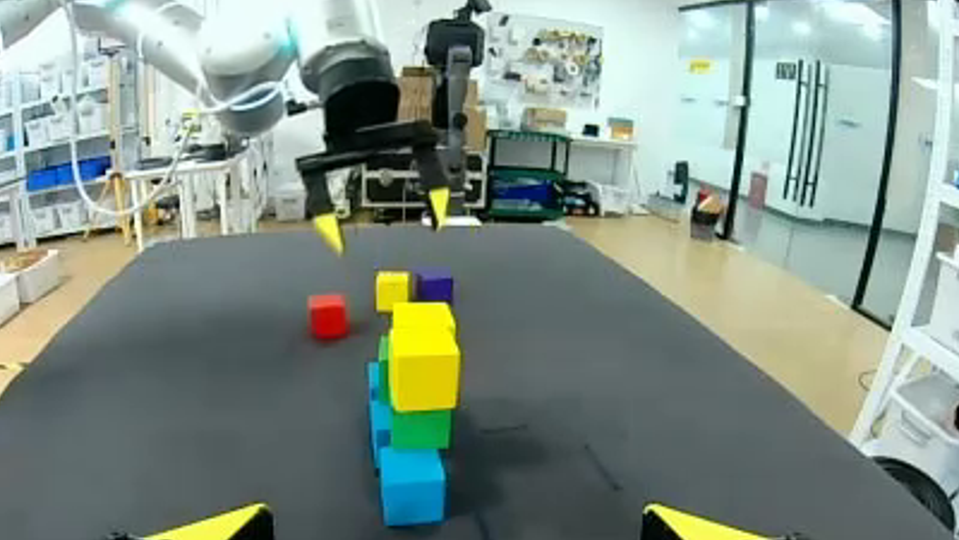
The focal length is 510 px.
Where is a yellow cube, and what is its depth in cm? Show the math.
Pixel: (425, 354)
Edge pixels: (389, 368), (459, 368)
Apparent span = 459 - 389 = 70 px
True span ≈ 3.1 cm
Distance from the camera = focal length · true span / apparent span = 510 · 3.1 / 70 = 22.6 cm
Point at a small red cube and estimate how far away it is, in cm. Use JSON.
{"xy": [329, 310], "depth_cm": 42.1}
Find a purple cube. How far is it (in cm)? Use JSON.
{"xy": [430, 286], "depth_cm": 49.5}
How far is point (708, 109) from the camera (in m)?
4.133
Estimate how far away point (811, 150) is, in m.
3.093
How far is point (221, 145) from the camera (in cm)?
204.0
